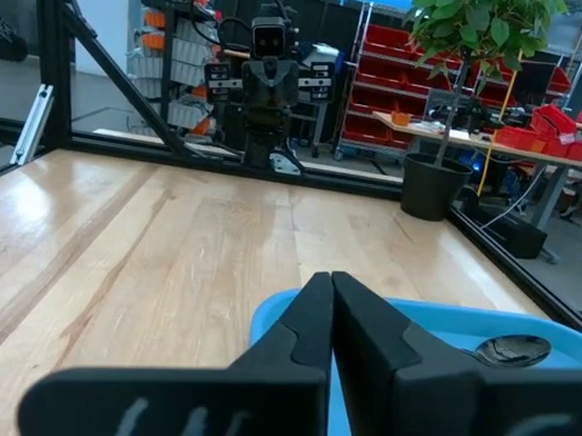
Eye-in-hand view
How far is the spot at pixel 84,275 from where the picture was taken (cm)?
It's 36.2 cm away.
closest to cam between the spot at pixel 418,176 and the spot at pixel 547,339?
The spot at pixel 547,339 is nearer the lens.
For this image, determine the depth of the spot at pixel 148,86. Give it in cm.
Roughly 245.7 cm.
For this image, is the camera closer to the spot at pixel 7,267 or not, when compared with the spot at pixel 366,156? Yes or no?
Yes
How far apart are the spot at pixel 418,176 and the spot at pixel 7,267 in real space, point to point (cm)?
Estimated: 57.4 cm.
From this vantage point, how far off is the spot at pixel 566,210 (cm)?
About 374.2 cm from the camera.
